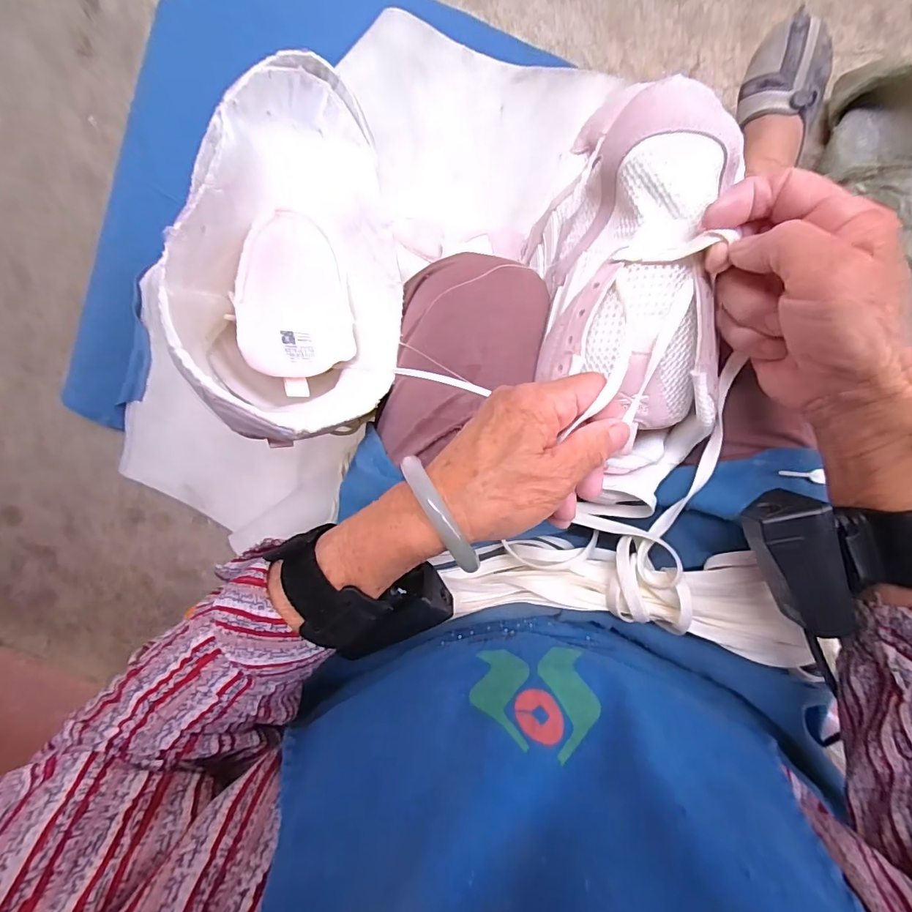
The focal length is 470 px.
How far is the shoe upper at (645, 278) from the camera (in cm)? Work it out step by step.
Endpoints: (677, 74), (642, 431)
Actual span ~ 20.5 cm
Apparent span = sqrt((677 - 642)**2 + (431 - 74)**2) = 359 px
Depth = focal length * actual span / apparent span = 470 * 20.5 / 359 = 26.8 cm
